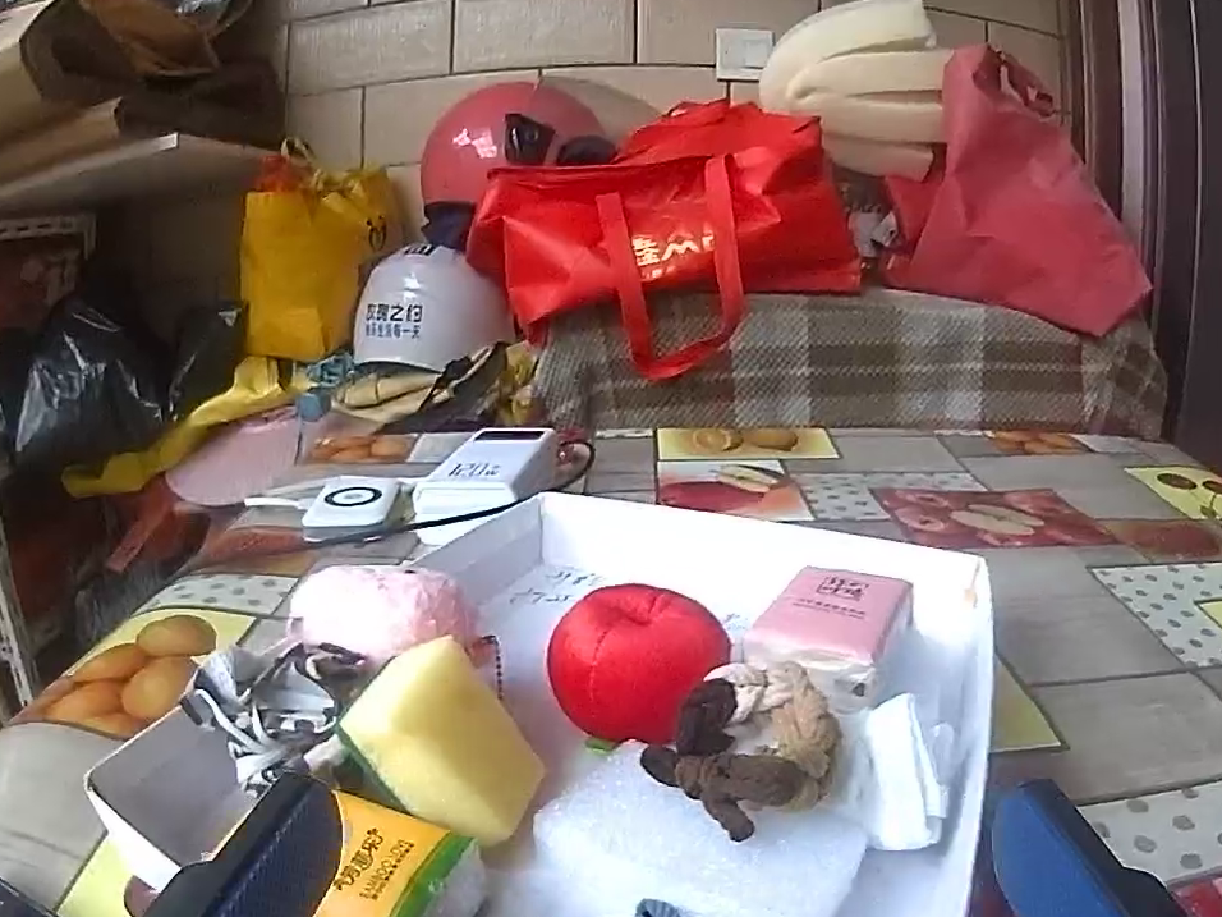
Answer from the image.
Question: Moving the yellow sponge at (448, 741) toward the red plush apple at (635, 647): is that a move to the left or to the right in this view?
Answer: Right.

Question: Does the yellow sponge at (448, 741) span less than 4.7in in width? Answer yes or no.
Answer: Yes.

